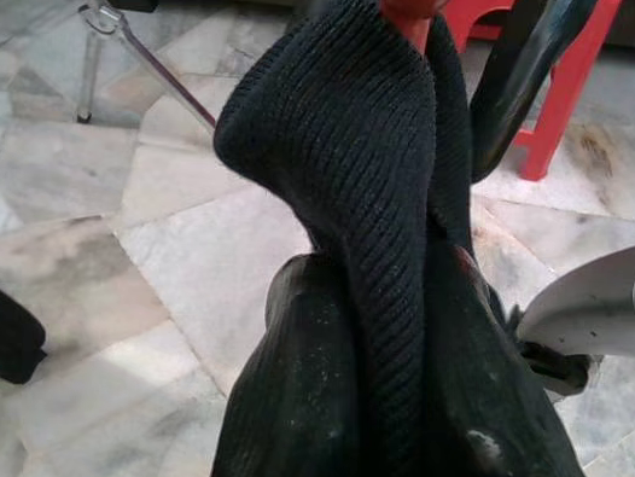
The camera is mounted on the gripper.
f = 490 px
What's the distance to pixel (11, 205) from the camera position? In inches, please. Answer in a sentence.
As far as I can tell, pixel (11, 205) is 39.9 in from the camera.
What's the camera's distance to pixel (215, 291)? In inches, please. Answer in a sentence.
From where the picture was taken, pixel (215, 291) is about 35.9 in away.
In this photo, does pixel (50, 163) lie less than 77 in from the point the shot was taken from?
yep
Tell me whether pixel (4, 59) is closer to the camera than pixel (446, 45).
nope
Depth of pixel (44, 108) from the viewer? In inches, please. Answer in a sentence.
The camera depth at pixel (44, 108) is 44.7 in.
Range to pixel (102, 190)? In inches, please. Answer in a sentence.
Measured from the camera, pixel (102, 190) is 40.3 in away.
